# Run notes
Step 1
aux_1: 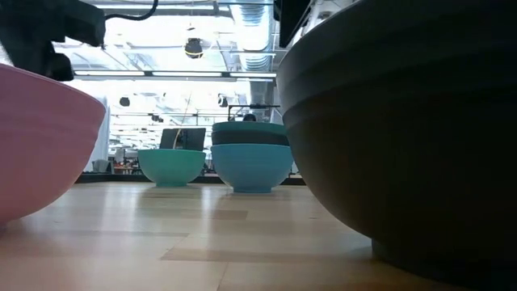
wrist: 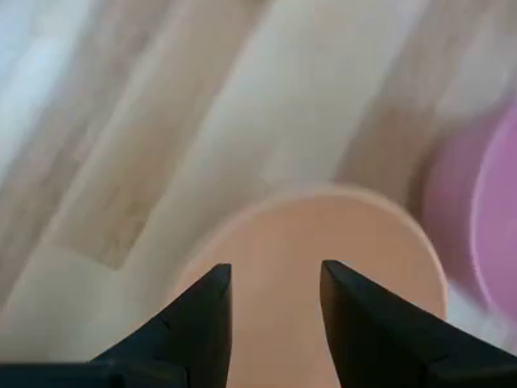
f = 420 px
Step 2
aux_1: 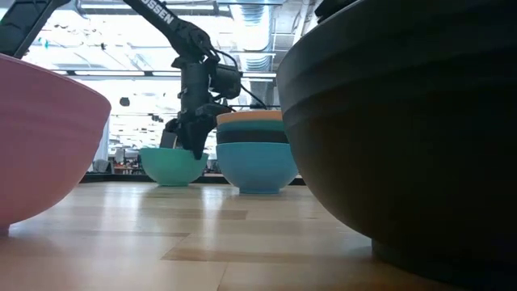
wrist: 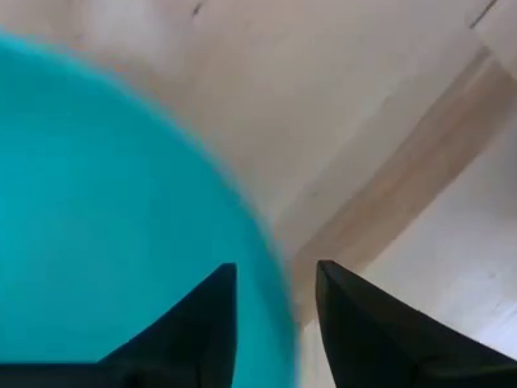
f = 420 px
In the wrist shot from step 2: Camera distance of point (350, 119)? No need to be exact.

16 centimetres.

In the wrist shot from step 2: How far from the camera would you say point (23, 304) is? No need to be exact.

16 centimetres.

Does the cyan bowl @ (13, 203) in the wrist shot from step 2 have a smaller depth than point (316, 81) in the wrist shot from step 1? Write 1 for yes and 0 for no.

1

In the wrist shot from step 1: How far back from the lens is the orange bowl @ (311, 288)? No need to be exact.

27 centimetres.

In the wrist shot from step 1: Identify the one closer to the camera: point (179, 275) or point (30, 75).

Point (30, 75).

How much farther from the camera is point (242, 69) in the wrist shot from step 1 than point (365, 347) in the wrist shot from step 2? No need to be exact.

16 centimetres.

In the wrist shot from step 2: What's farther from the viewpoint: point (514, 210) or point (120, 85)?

Point (514, 210).

